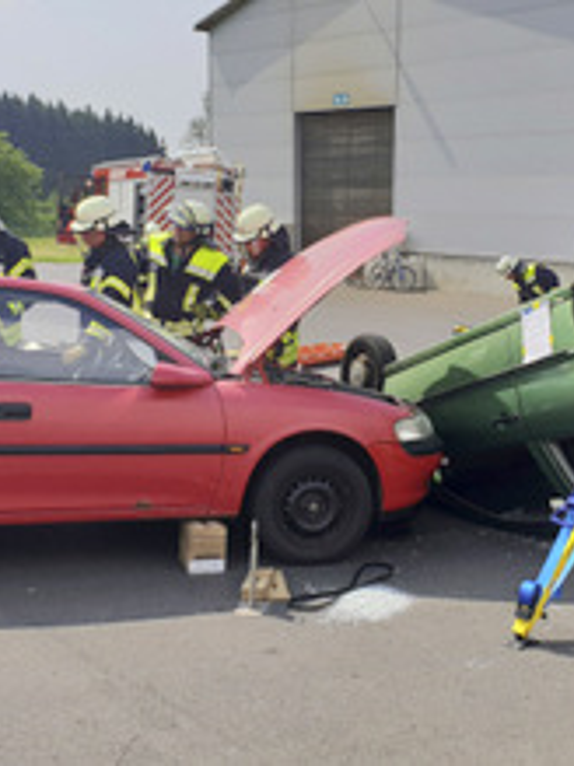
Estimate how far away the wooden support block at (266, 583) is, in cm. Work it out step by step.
Opposite edges: (239, 593), (292, 593)
Physical size ≈ 22.9 cm
Size in the image = 292 - 239 = 53 px
Focal length ≈ 1110 px
Distance from the camera = focal length * physical size / size in the image = 1110 * 22.9 / 53 = 479.6 cm
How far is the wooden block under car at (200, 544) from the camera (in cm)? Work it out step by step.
Opposite edges: (202, 520), (202, 575)
Physical size ≈ 25.7 cm
Size in the image = 575 - 520 = 55 px
Distance from the camera = focal length * physical size / size in the image = 1110 * 25.7 / 55 = 518.7 cm
